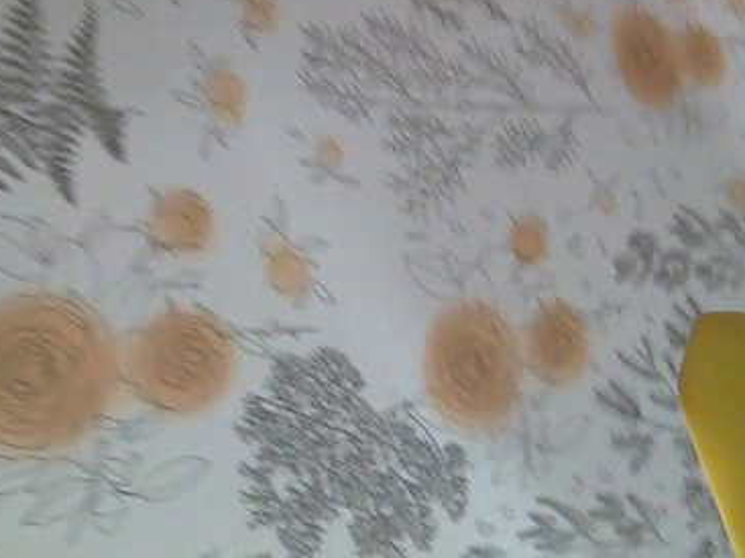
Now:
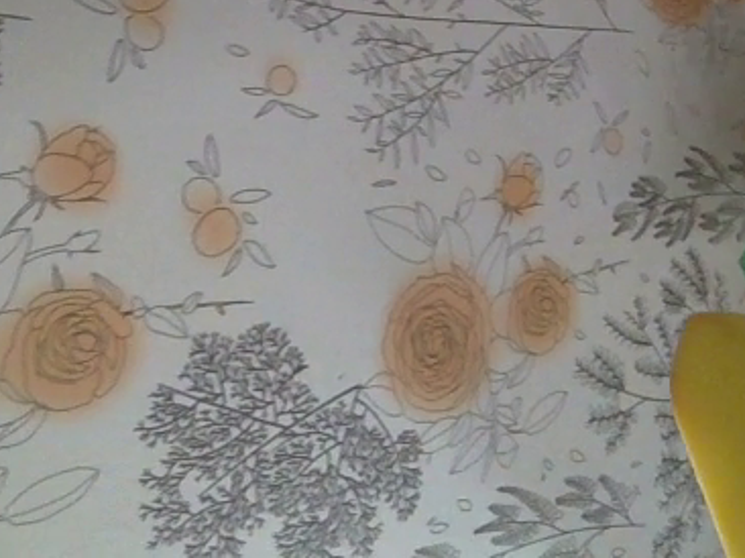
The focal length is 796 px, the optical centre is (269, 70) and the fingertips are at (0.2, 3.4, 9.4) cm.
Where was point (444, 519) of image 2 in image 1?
[490, 523]
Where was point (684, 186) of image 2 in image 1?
[676, 240]
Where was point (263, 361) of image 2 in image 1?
[330, 378]
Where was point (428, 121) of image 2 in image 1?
[448, 186]
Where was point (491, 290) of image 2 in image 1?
[513, 326]
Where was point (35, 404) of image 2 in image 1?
[158, 404]
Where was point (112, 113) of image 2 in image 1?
[206, 181]
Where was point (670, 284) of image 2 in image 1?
[673, 325]
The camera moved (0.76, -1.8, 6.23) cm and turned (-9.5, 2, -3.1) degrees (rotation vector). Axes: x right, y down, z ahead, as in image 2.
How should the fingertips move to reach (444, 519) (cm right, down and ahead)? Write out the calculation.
In image 1: (490, 523)
Lens distortion: small
Corrected for the turn = (490, 523) rotated by (9.5, -2, 3.1) degrees = (426, 369)
Shift in y = 369 - 519 = -150 px
Pixels from centre = 369 - 70 = 299 px
Depth = (focal length × move down - pixels from centre × move ahead) / shift = (796 × (-1.8) - 299 × 6.23) / (-150) = (-1432.8 - 1862.77) / (-150) = -3295.57 / (-150) = 22.0 cm
Right of the camera ≈ 4.9 cm
Down from the camera ≈ 12.6 cm
Offset = (right, down, depth) - fingertips = (4.9, 12.6, 22.0) - (0.2, 3.4, 9.4) = (4.7, 9.2, 12.6) cm
Between the fingers? no
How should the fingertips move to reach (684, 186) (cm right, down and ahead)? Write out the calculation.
In image 1: (676, 240)
Lens distortion: small
Corrected for the turn = (676, 240) rotated by (9.5, -2, 3.1) degrees = (627, 124)
Shift in y = 124 - 186 = -62 px
Pixels from centre = 124 - 70 = 54 px
Depth = (focal length × move down - pixels from centre × move ahead) / shift = (796 × (-1.8) - 54 × 6.23) / (-62) = (-1432.8 - 336.42) / (-62) = -1769.22 / (-62) = 28.5 cm
Right of the camera = (x - centre x) × depth / focal length = (684 - 269) × 28.5 / 796 = 14.9 cm
Down from the camera = (y - centre y) × depth / focal length = (186 - 70) × 28.5 / 796 = 4.2 cm
Offset = (right, down, depth) - fingertips = (14.9, 4.2, 28.5) - (0.2, 3.4, 9.4) = (14.7, 0.8, 19.1) cm
Between the fingers? no
